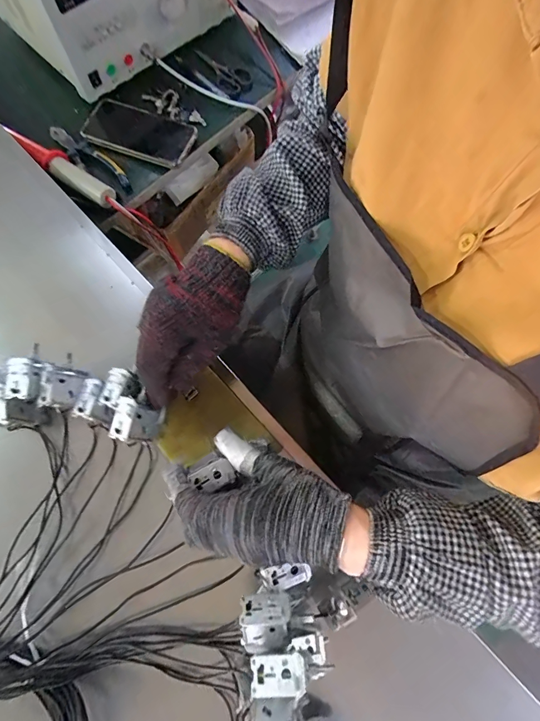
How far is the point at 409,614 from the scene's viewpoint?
25.8cm

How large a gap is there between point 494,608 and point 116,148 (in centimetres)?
70.1

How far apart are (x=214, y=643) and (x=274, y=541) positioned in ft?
0.508

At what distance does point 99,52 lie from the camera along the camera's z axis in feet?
1.791

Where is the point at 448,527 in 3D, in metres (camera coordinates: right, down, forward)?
(0.125, 0.117, 0.259)

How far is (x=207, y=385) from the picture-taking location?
0.409 metres

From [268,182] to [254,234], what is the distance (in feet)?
0.177

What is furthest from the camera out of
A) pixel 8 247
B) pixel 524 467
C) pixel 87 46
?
pixel 8 247

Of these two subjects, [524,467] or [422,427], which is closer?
[524,467]

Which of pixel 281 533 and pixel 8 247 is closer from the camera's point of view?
pixel 281 533

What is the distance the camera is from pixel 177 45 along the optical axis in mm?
616

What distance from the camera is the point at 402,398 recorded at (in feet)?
0.857

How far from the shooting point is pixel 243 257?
1.097 feet

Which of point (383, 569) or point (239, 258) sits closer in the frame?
point (383, 569)

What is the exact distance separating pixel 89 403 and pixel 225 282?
176 mm

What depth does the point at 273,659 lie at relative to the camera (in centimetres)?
26.0

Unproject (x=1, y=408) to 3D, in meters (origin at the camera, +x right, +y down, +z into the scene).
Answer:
(-0.253, 0.045, 0.349)

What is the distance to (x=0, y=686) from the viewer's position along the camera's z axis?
0.296 m

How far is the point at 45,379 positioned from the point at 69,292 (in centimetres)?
26.5

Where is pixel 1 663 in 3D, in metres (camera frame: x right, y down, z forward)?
(-0.222, 0.251, 0.307)

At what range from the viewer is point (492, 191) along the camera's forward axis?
0.193 m

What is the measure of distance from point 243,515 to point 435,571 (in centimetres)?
13.4

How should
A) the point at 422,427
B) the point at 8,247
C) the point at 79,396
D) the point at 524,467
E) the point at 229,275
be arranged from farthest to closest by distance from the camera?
the point at 8,247 → the point at 79,396 → the point at 229,275 → the point at 422,427 → the point at 524,467
